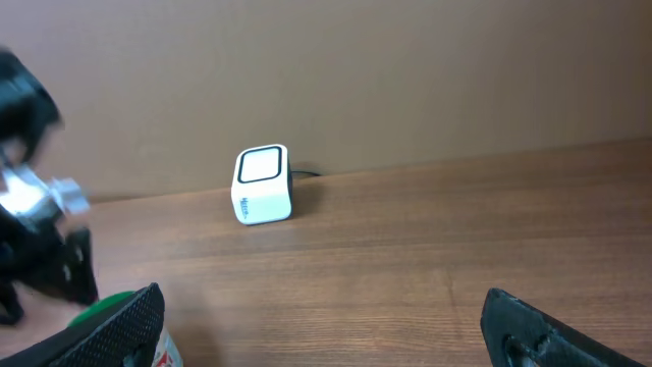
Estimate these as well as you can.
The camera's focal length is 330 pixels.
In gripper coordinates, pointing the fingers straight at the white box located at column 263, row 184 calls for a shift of 4in to the left and 6in down.
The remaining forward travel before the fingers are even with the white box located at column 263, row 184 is 15in.
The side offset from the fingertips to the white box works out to 4in to the left.
